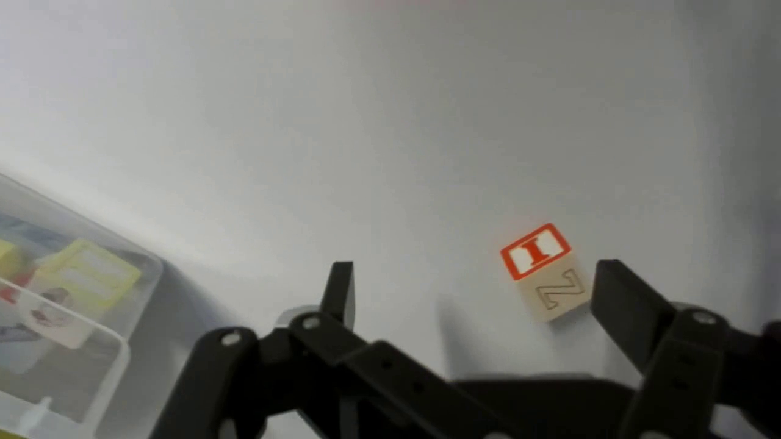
At full length, the red-framed letter measures close to 4.3 cm.
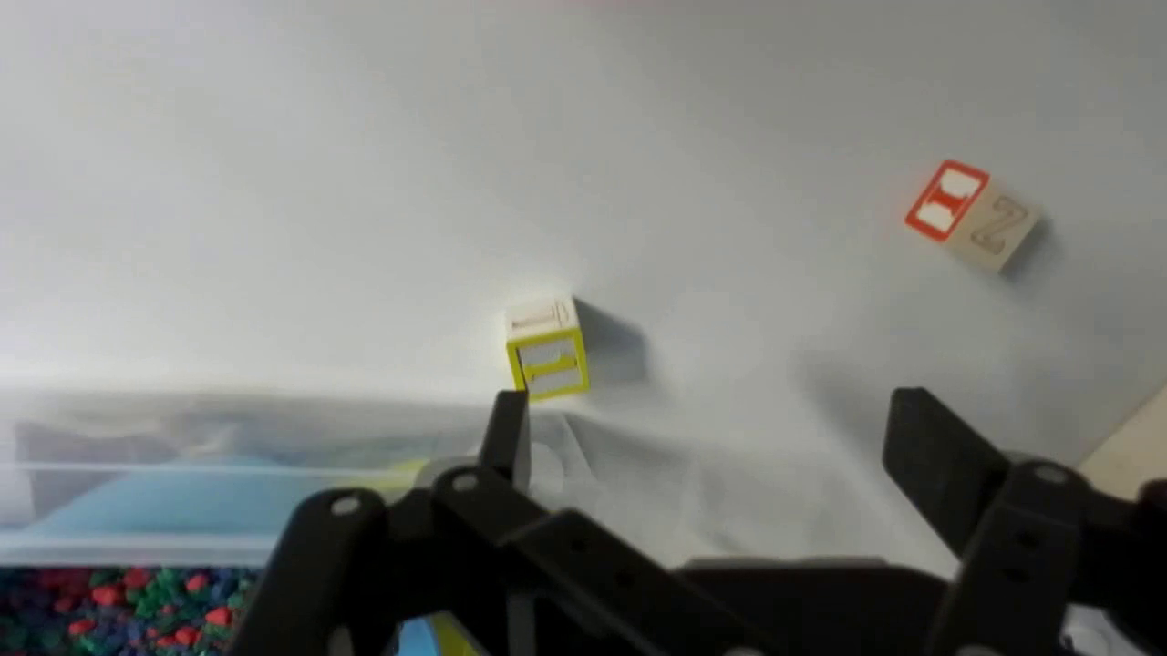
At full length, the red-edged cube @ [971, 215] measures close to 4.5 cm.
